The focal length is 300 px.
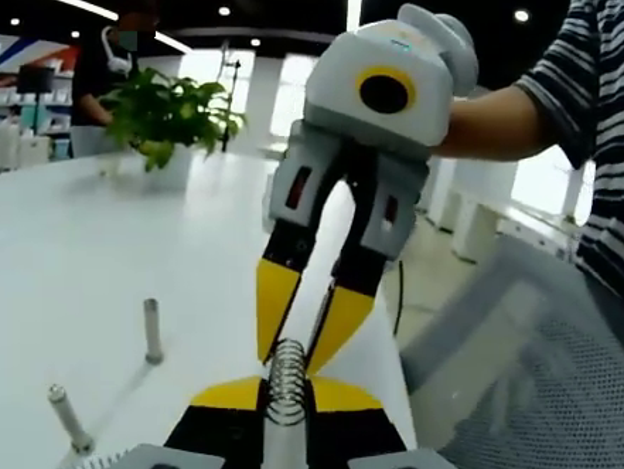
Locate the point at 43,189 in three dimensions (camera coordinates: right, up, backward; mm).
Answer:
(-694, 122, -540)

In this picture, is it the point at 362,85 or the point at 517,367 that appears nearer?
the point at 362,85

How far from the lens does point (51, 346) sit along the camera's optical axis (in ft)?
0.560

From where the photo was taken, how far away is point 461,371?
0.794 ft

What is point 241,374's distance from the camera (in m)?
0.220

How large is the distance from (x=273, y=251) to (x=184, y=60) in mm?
5701

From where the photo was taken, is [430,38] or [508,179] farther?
[508,179]

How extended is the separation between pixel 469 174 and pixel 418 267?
237.4 centimetres

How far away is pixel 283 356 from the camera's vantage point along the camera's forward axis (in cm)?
12.4

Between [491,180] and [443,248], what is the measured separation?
1468mm

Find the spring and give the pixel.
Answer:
(285, 376)

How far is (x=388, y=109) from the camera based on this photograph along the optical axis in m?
0.131

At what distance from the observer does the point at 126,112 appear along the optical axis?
605 mm

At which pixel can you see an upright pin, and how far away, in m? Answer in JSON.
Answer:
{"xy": [152, 330], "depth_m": 0.196}

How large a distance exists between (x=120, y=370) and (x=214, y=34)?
529.4 centimetres

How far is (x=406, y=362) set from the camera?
0.291 metres

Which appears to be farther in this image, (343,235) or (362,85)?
(343,235)

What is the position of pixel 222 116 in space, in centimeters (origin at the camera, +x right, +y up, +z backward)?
(-23.7, 31.9, -74.2)

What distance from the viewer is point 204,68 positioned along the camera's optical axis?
4427 mm
